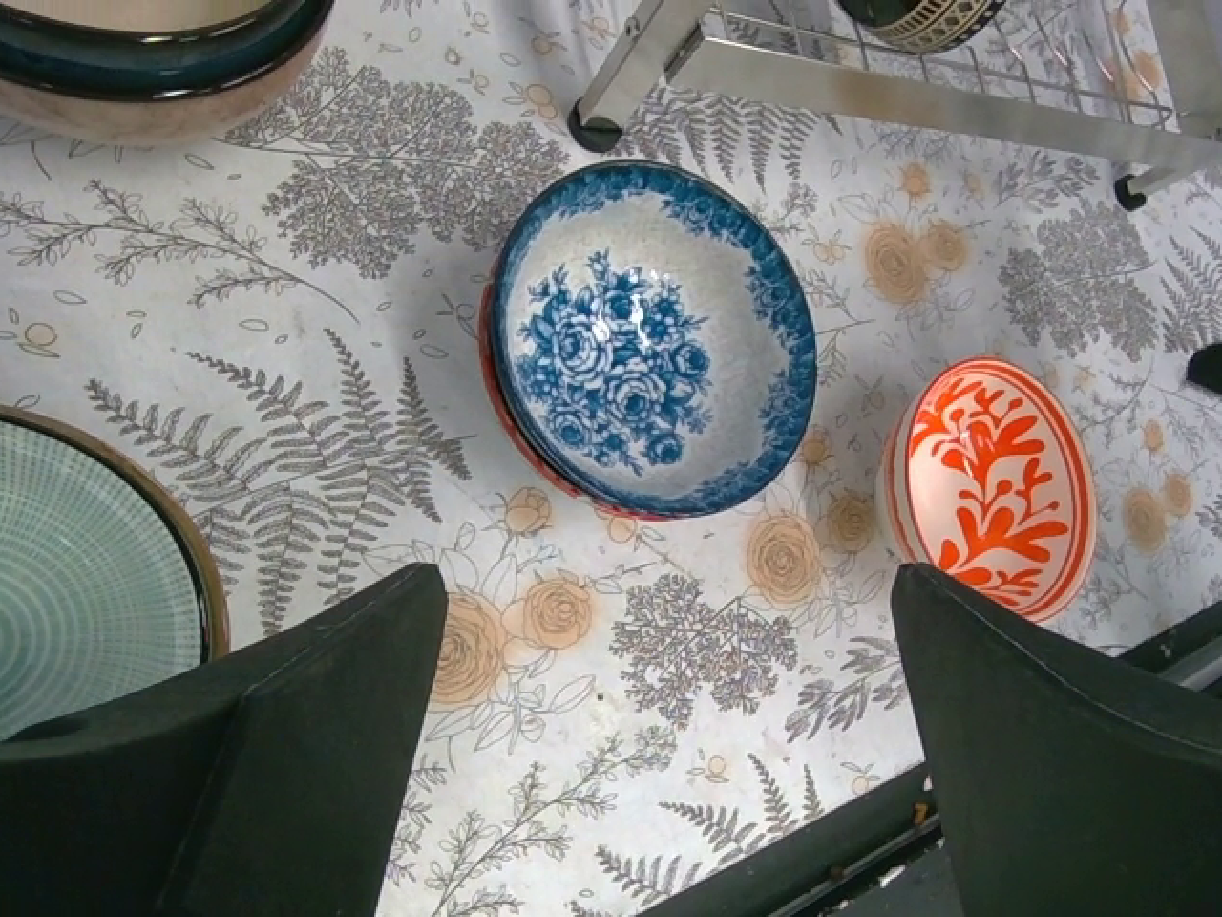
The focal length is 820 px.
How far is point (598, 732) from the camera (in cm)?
30.7
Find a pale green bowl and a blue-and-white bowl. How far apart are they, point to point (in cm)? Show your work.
Pale green bowl: pixel (48, 602), depth ~ 20.6 cm
Blue-and-white bowl: pixel (650, 314), depth ~ 31.6 cm
Difference in the image plane ~ 17.5 cm
Depth difference = 31.6 - 20.6 = 11.0 cm
Distance = sqrt(difference in the image plane**2 + depth difference**2) = sqrt(17.5**2 + 11.0**2) = 20.7 cm
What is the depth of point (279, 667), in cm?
9.3
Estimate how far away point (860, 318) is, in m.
0.41
